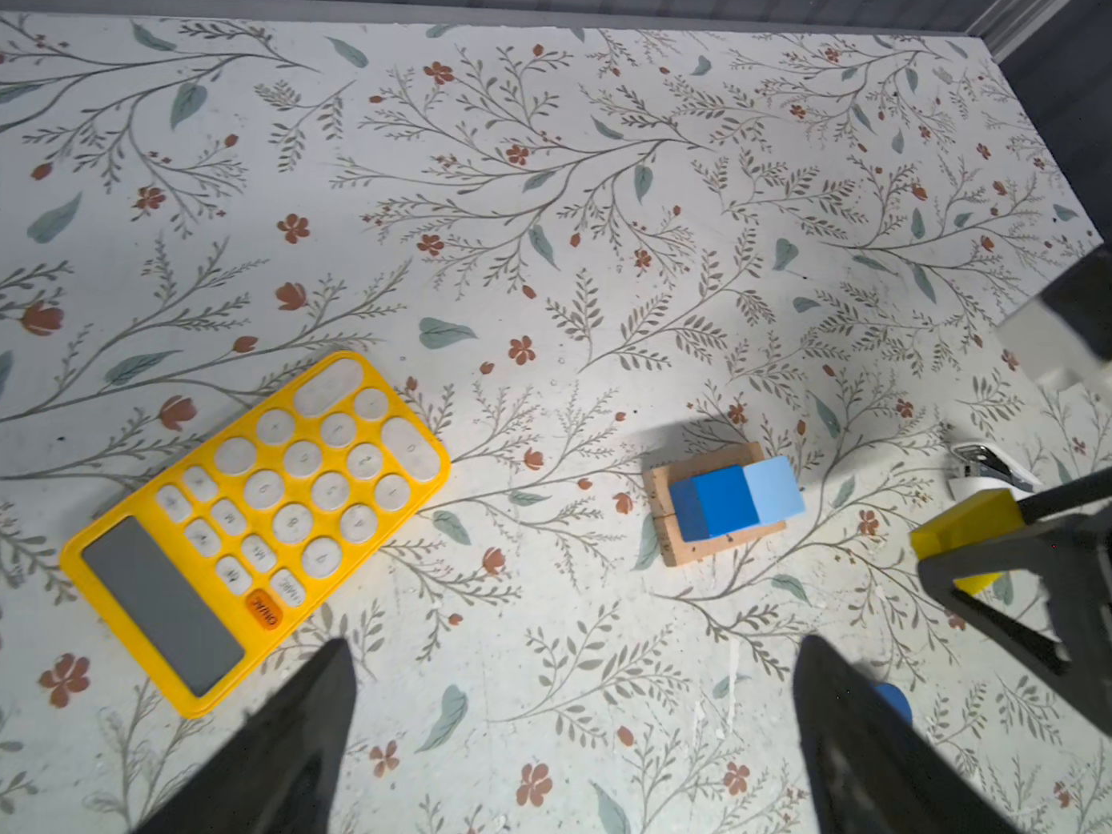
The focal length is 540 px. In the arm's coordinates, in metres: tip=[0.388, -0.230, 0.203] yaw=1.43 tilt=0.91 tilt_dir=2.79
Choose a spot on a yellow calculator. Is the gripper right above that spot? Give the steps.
Yellow calculator: at (222, 551)
Where the gripper would land: (465, 638)
Error right in the picture ≈ -0.107 m
Error up in the picture ≈ 0.032 m
Picture right, in the arm's axes = (cos(yaw), sin(yaw)) = (cos(1.43), sin(1.43)) = (0.140, 0.990)
Picture up, in the arm's axes = (-sin(yaw), cos(yaw)) = (-0.990, 0.140)
Move = error right · picture right + error up · picture up = -0.107 · (0.140, 0.990) + 0.032 · (-0.990, 0.140) = (-0.047, -0.101) m
Goal = tip + move = (0.388, -0.230) + (-0.047, -0.101) = (0.341, -0.331) m
Length of the move = √((-0.047)² + (-0.101)²) = 0.111 m
Lined up (within 0.02 m)? 0.111 ≥ 0.02, so no
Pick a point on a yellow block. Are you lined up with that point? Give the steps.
Yellow block: at (985, 515)
Where the gripper would land: (465, 638)
Error right in the picture ≈ 0.232 m
Error up in the picture ≈ 0.048 m
Picture right, in the arm's axes = (cos(yaw), sin(yaw)) = (cos(1.43), sin(1.43)) = (0.140, 0.990)
Picture up, in the arm's axes = (-sin(yaw), cos(yaw)) = (-0.990, 0.140)
Move = error right · picture right + error up · picture up = 0.232 · (0.140, 0.990) + 0.048 · (-0.990, 0.140) = (-0.015, 0.236) m
Goal = tip + move = (0.388, -0.230) + (-0.015, 0.236) = (0.373, 0.006) m
Length of the move = √((-0.015)² + 0.236²) = 0.236 m
Lined up (within 0.02 m)? 0.236 ≥ 0.02, so no
